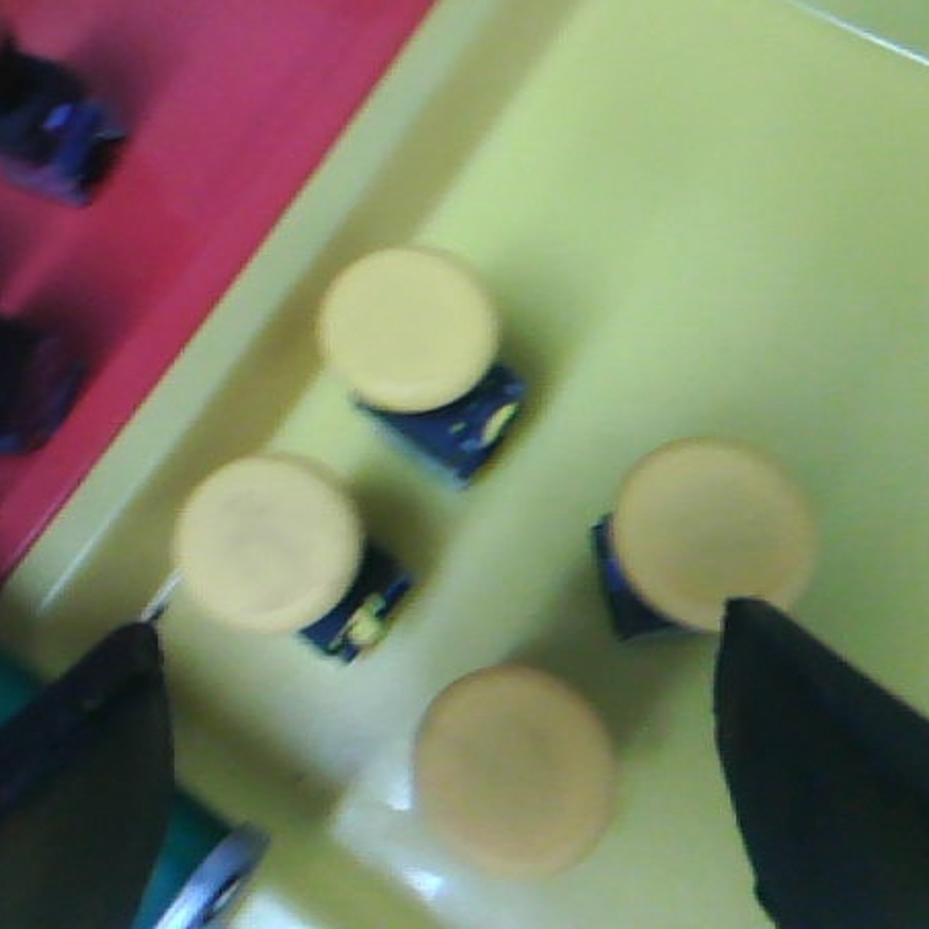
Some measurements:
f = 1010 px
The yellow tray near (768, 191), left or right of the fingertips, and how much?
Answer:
From here, 93 mm to the right.
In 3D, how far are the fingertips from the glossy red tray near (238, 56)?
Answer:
267 mm.
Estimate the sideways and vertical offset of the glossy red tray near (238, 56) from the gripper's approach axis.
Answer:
It's 67 mm to the left and 64 mm up.
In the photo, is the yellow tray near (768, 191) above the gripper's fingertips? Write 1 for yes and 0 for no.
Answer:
1.
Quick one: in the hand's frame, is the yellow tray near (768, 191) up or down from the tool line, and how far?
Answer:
For the arm to point straight at the yellow tray near (768, 191), its up/down shift in the gripper frame is 28 mm up.
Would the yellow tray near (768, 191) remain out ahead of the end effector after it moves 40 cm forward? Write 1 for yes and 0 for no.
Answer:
0
